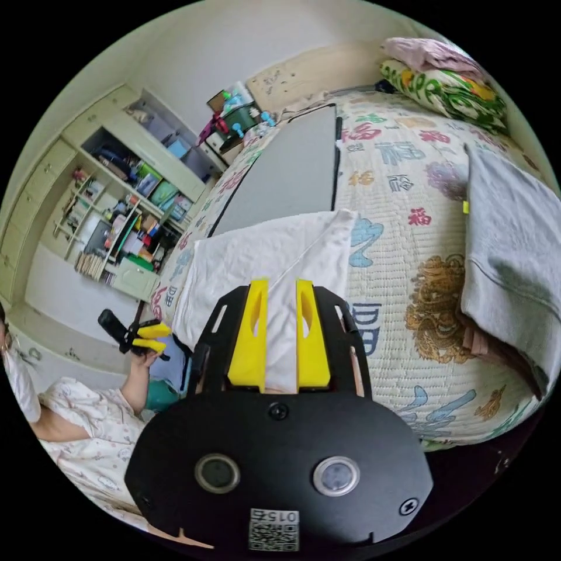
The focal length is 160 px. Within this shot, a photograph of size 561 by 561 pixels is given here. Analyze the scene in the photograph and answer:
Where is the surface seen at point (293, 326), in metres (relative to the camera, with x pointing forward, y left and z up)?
(0.319, -0.030, -0.080)

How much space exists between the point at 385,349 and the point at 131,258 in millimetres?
3444

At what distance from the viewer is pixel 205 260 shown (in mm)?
585

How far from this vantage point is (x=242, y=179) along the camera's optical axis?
86.3cm

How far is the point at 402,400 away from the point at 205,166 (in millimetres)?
4220

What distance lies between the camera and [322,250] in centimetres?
35.1

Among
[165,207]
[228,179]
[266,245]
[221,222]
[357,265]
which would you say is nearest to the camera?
[357,265]

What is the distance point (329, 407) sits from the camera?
4.5 centimetres

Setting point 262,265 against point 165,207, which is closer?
point 262,265

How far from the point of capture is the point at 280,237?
0.425m

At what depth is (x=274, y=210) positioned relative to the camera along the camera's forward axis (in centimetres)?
51.1

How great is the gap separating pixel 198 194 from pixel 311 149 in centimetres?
306.7

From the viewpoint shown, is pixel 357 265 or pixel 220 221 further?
pixel 220 221

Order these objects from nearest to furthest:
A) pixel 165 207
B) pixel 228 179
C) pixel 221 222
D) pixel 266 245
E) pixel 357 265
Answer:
pixel 357 265
pixel 266 245
pixel 221 222
pixel 228 179
pixel 165 207

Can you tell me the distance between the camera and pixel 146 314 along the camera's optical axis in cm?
253.5

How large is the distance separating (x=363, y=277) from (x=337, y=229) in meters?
0.129

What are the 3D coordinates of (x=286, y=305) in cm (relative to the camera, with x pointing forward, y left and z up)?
(34.2, -1.7, -4.1)

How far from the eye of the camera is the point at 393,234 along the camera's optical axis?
0.991ft

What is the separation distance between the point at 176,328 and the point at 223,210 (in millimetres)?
613

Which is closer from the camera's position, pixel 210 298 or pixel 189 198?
pixel 210 298

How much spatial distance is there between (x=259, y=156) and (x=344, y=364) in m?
1.266

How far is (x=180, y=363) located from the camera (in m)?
0.840

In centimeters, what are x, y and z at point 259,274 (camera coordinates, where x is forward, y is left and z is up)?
(40.8, 4.7, 2.8)
